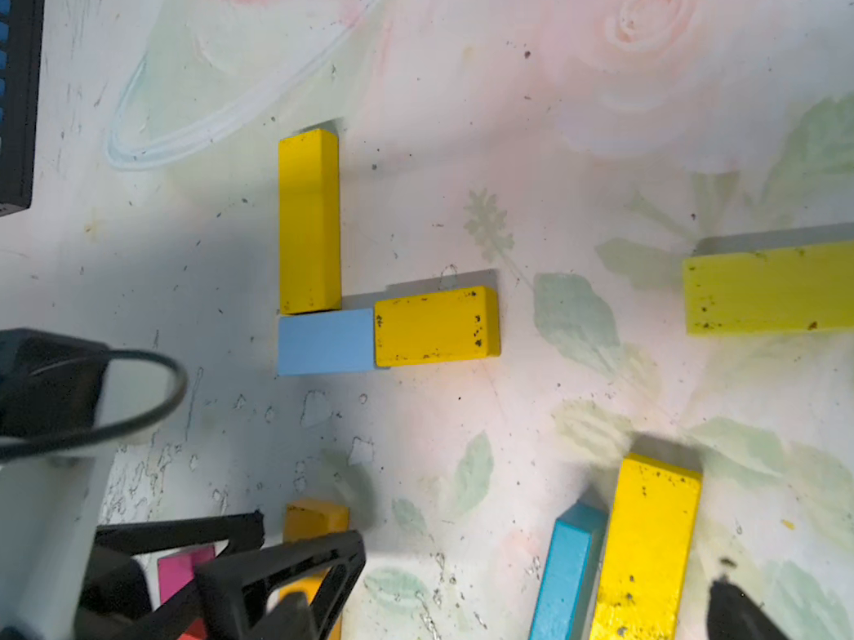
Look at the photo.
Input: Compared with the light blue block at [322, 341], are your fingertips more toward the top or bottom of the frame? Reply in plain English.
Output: The fingertips are closer to the bottom edge than the light blue block at [322, 341].
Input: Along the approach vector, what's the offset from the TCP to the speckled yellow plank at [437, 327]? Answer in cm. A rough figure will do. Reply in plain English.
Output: Depth-wise, along the approach, the speckled yellow plank at [437, 327] lies in front of the fingers by 16 centimetres.
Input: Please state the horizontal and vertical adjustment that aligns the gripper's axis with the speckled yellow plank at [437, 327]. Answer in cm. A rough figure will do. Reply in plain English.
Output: To center the speckled yellow plank at [437, 327] on the tool axis, the gripper moves 3 centimetres left and 4 centimetres down.
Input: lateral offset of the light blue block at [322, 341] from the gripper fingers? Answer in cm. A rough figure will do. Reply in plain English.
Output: Relative to the jaws, the side-to-side position of the light blue block at [322, 341] is 9 centimetres left.
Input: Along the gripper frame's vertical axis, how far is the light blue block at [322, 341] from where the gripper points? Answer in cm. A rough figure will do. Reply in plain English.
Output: The up/down move of the end effector in its own frame that lines it up with the light blue block at [322, 341] is 6 centimetres down.
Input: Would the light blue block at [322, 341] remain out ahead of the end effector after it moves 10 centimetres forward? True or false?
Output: True
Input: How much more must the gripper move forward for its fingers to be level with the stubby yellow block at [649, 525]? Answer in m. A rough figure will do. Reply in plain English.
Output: The stubby yellow block at [649, 525] lies ahead of the gripper tips, along the gripper axis, by 0.09 metres.
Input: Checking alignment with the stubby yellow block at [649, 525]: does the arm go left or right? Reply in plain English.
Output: To grasp the stubby yellow block at [649, 525], the jaws have to slide right.
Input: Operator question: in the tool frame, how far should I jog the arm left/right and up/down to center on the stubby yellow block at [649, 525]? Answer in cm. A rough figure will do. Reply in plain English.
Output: To line the gripper up with the stubby yellow block at [649, 525] in its own frame, it should move 6 centimetres right and 8 centimetres down.
